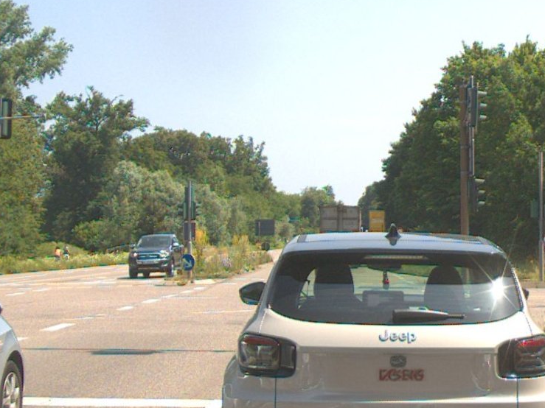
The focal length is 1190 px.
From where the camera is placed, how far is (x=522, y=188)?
6920 cm

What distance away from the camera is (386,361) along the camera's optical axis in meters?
5.54

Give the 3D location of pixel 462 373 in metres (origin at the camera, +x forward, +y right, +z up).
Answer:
(5.57, 0.90, -0.77)

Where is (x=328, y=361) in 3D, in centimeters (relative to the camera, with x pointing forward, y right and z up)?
(554, 26, -70)

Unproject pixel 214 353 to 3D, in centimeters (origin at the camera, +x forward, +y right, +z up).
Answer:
(1617, -77, -192)

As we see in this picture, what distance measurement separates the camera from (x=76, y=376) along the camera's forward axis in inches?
526

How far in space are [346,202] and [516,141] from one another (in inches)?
499

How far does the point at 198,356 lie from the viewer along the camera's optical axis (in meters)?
15.7

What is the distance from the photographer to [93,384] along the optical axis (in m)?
12.6

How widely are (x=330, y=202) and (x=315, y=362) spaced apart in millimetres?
69983

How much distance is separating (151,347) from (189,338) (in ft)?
4.75

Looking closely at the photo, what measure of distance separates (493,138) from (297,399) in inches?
2595

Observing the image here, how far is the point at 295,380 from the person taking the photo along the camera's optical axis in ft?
18.8

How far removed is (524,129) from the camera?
6696 centimetres

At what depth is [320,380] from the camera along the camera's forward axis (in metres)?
5.56

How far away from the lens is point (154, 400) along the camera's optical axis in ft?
37.1

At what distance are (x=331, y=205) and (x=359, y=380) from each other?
69992 mm

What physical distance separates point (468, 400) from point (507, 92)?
213 ft
